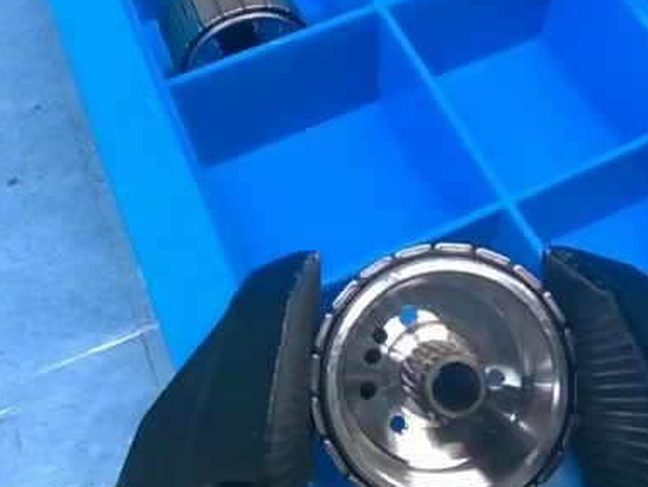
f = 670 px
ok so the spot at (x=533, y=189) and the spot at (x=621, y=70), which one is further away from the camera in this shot The spot at (x=621, y=70)
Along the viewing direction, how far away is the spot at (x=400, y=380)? Approximately 8.6 centimetres
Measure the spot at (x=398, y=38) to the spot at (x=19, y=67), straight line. Approximately 12.1 centimetres
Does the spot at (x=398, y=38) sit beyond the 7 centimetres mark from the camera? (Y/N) Y
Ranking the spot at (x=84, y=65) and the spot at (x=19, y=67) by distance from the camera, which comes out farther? The spot at (x=19, y=67)
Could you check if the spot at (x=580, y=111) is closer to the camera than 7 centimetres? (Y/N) N
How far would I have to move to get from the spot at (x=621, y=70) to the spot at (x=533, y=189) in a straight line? Approximately 5.0 centimetres
